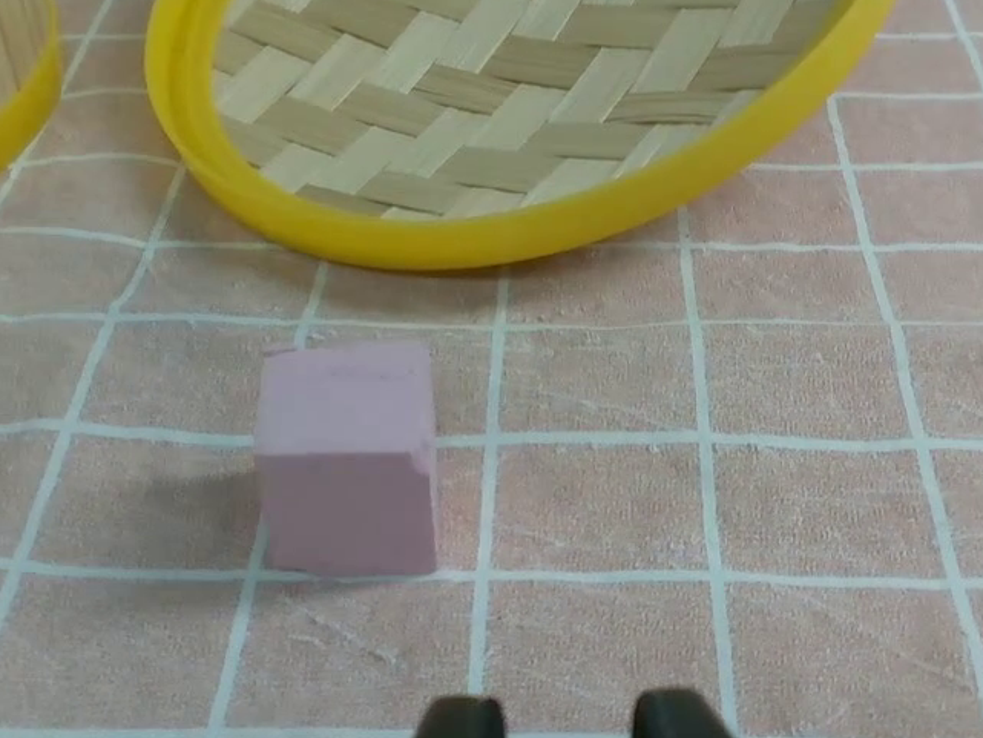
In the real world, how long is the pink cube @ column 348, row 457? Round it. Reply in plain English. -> The longest visible dimension of the pink cube @ column 348, row 457 is 2 inches.
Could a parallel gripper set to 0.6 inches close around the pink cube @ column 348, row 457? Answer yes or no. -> No.
